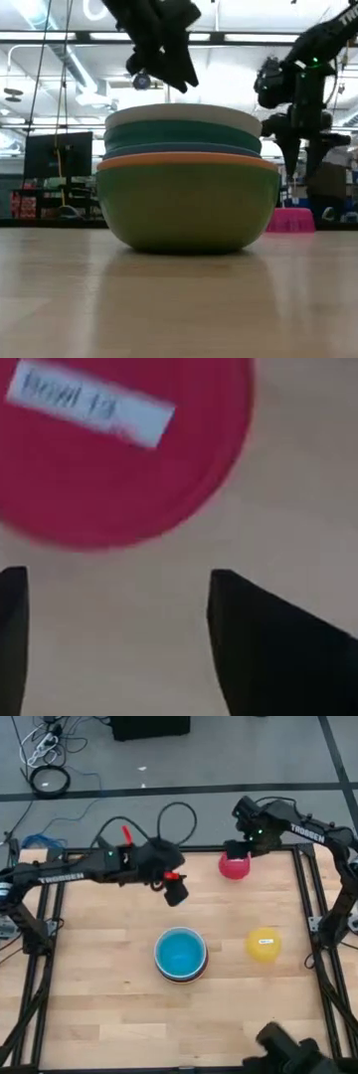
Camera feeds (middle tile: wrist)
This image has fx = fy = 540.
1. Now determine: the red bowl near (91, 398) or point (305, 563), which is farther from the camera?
Point (305, 563).
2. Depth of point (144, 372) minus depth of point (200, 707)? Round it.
Around -9 cm.
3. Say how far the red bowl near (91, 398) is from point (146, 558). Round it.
Around 8 cm.
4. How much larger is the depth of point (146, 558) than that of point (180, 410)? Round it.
Around 6 cm.
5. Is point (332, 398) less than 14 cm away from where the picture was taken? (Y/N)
N.
